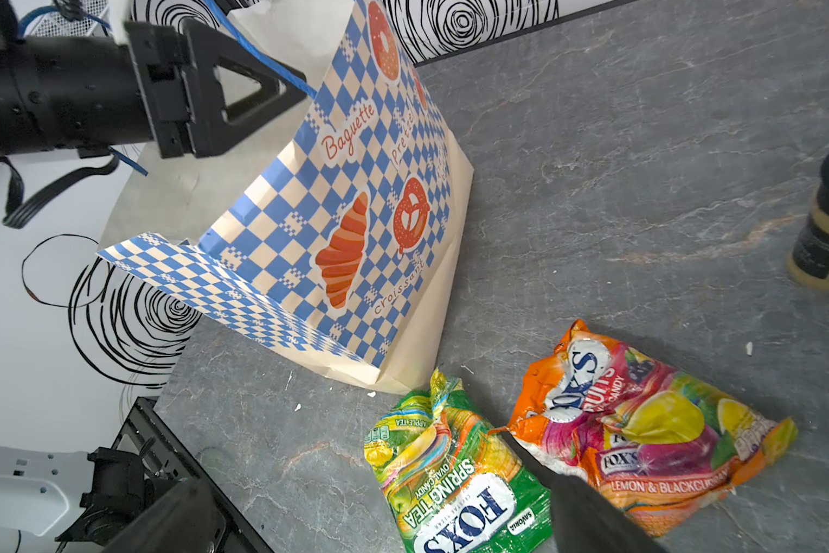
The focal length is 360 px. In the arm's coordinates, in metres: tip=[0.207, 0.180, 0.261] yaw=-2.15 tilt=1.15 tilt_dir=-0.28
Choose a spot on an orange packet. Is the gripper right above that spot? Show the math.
Orange packet: at (647, 431)
Spot straight below the gripper: (562, 527)
Gap right in the picture ≈ 0.071 m
Gap up in the picture ≈ 0.044 m
Picture right, in the arm's axes = (cos(yaw), sin(yaw)) = (cos(-2.15), sin(-2.15)) = (-0.547, -0.837)
Picture up, in the arm's axes = (-sin(yaw), cos(yaw)) = (0.837, -0.547)
Move = gap right * picture right + gap up * picture up = 0.071 * (-0.547, -0.837) + 0.044 * (0.837, -0.547) = (-0.002, -0.083) m
New position = tip + move = (0.207, 0.180) + (-0.002, -0.083) = (0.205, 0.097) m
Distance to move = sqrt((-0.002)^2 + (-0.083)^2) = 0.083 m
Lined up (within 0.02 m)? 0.083 >= 0.02, so no
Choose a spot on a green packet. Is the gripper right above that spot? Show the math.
Green packet: at (457, 488)
Spot straight below the gripper: (562, 527)
Gap right in the picture ≈ -0.067 m
Gap up in the picture ≈ 0.026 m
Picture right, in the arm's axes = (cos(yaw), sin(yaw)) = (cos(-2.15), sin(-2.15)) = (-0.547, -0.837)
Picture up, in the arm's axes = (-sin(yaw), cos(yaw)) = (0.837, -0.547)
Move = gap right * picture right + gap up * picture up = -0.067 * (-0.547, -0.837) + 0.026 * (0.837, -0.547) = (0.058, 0.042) m
New position = tip + move = (0.207, 0.180) + (0.058, 0.042) = (0.265, 0.222) m
Distance to move = sqrt(0.058^2 + 0.042^2) = 0.072 m
Lined up (within 0.02 m)? 0.072 >= 0.02, so no
